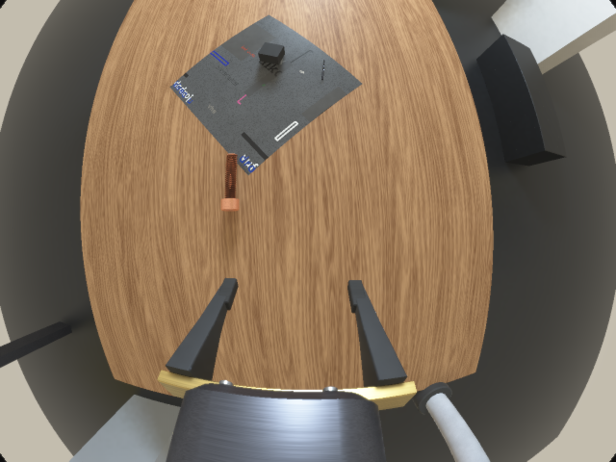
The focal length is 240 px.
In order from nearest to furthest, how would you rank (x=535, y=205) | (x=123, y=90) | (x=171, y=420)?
(x=123, y=90)
(x=171, y=420)
(x=535, y=205)

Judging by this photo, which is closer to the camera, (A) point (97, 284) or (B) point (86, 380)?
(A) point (97, 284)

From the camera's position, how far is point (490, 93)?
41.28 inches

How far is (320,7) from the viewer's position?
0.376 m

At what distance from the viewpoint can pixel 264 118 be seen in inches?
15.16

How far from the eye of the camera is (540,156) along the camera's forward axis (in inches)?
33.11

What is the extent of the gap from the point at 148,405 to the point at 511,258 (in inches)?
102.26

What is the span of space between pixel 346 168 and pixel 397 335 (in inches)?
12.70

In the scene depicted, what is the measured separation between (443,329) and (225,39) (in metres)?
0.773

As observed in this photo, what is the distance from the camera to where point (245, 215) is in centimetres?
39.0

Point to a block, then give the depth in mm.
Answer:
[271, 53], 355 mm

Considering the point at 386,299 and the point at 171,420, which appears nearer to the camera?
the point at 386,299

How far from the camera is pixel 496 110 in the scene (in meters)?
1.045

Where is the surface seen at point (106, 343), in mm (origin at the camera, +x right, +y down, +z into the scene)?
(-513, 285, 397)

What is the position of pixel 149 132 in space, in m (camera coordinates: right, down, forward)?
(-0.328, -0.204, 0.383)

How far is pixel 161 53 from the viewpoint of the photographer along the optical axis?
14.82 inches

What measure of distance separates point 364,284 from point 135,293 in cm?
46.3

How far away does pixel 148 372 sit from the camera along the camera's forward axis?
399 millimetres

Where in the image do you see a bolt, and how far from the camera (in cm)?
[230, 185], 36.6 cm
